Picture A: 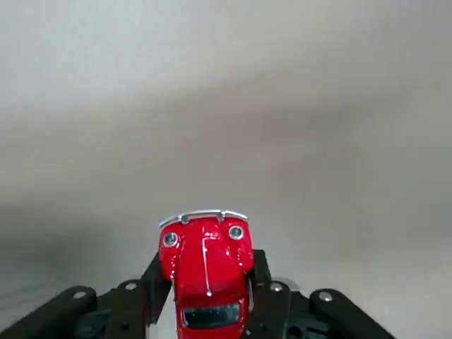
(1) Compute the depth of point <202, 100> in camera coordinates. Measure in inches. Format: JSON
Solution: {"estimate_in": 10.5}
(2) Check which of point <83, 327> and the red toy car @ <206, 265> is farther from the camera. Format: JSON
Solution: {"estimate": "red toy car @ <206, 265>"}
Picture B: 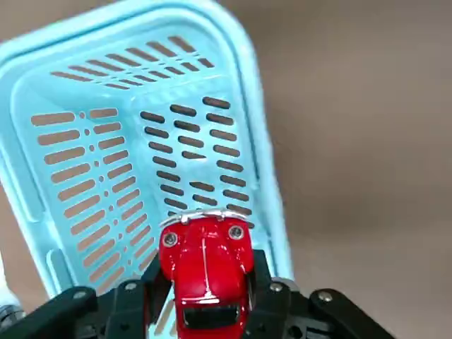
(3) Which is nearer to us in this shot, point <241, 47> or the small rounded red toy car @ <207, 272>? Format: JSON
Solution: {"estimate": "small rounded red toy car @ <207, 272>"}
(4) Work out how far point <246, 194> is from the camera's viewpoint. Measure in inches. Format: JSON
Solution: {"estimate_in": 15.1}
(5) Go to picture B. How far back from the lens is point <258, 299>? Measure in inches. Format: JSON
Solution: {"estimate_in": 3.9}
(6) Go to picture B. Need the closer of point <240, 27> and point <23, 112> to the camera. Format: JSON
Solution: {"estimate": "point <240, 27>"}
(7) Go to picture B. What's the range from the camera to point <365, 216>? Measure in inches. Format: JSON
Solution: {"estimate_in": 14.0}
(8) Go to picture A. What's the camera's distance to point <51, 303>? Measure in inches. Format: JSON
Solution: {"estimate_in": 3.8}
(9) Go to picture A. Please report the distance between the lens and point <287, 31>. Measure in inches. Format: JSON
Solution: {"estimate_in": 9.6}
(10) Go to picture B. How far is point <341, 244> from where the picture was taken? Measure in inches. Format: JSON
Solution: {"estimate_in": 14.6}
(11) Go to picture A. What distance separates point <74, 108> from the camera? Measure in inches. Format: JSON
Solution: {"estimate_in": 10.5}
